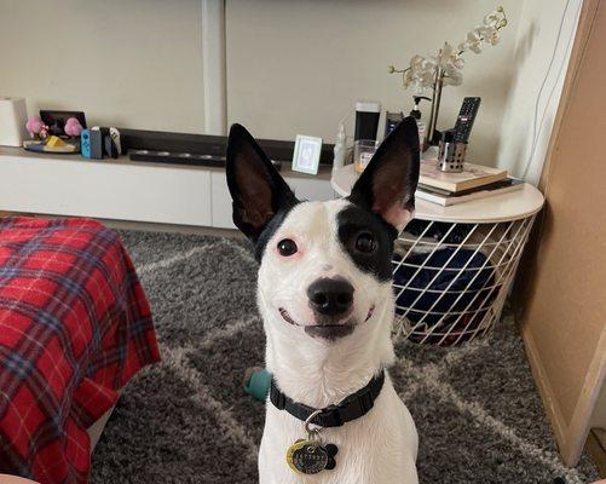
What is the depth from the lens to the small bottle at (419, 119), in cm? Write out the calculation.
Edge pixels: (427, 96), (420, 149)
Physical size across the view ~ 23.3 cm
Size in pixels = sqrt((427 - 420)**2 + (149 - 96)**2) = 53 px
Focal length ~ 500 px
Depth = focal length * physical size / size in pixels = 500 * 23.3 / 53 = 219.8 cm
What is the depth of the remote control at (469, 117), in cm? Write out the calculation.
Edge pixels: (473, 96), (458, 142)
Physical size across the view ~ 18.8 cm
Size in pixels = sqrt((473 - 458)**2 + (142 - 96)**2) = 48 px
Depth = focal length * physical size / size in pixels = 500 * 18.8 / 48 = 195.8 cm
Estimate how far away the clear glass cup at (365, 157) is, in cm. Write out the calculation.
Edge pixels: (361, 139), (361, 173)
Physical size across the view ~ 13.7 cm
Size in pixels = 173 - 139 = 34 px
Depth = focal length * physical size / size in pixels = 500 * 13.7 / 34 = 201.5 cm
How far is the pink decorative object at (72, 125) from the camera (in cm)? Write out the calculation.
Edge pixels: (73, 117), (73, 137)
Physical size across the view ~ 11.0 cm
Size in pixels = 137 - 117 = 20 px
Depth = focal length * physical size / size in pixels = 500 * 11.0 / 20 = 275.0 cm
